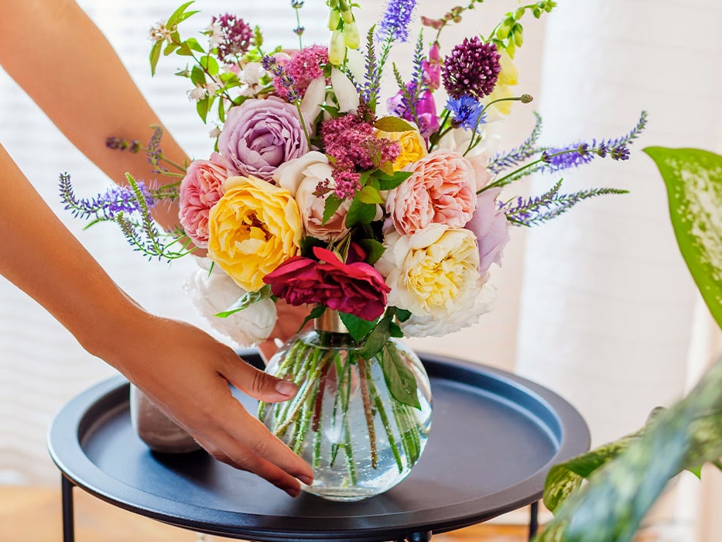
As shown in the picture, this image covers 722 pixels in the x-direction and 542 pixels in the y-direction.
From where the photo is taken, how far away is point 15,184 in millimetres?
713

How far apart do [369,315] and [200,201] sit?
0.18m

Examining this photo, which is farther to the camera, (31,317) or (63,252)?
(31,317)

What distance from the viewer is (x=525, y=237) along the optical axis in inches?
73.6

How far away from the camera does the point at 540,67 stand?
1796mm

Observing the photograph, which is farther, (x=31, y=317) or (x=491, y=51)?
(x=31, y=317)

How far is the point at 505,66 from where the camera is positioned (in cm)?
76

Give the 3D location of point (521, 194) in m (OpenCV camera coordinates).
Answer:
(0.36, -0.17, 1.82)

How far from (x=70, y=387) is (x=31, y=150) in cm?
58

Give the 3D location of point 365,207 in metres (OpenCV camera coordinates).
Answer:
(0.00, -0.05, 0.69)

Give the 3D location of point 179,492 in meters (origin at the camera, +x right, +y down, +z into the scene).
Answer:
(-0.19, 0.24, 0.86)

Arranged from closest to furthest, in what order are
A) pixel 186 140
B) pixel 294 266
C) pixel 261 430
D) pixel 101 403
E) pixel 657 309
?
pixel 294 266
pixel 261 430
pixel 101 403
pixel 657 309
pixel 186 140

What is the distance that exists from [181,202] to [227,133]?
73 millimetres

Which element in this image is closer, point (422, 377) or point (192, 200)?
point (192, 200)

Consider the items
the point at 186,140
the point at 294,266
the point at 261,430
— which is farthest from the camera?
the point at 186,140

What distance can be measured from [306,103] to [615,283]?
3.40 ft

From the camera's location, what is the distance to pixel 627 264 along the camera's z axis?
157 centimetres

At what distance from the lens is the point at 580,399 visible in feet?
5.37

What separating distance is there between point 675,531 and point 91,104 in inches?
62.8

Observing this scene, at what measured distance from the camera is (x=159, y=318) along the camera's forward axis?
75 centimetres

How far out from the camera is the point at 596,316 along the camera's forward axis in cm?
159

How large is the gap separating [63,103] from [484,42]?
0.58 m

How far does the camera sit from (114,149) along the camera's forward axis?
0.96 metres
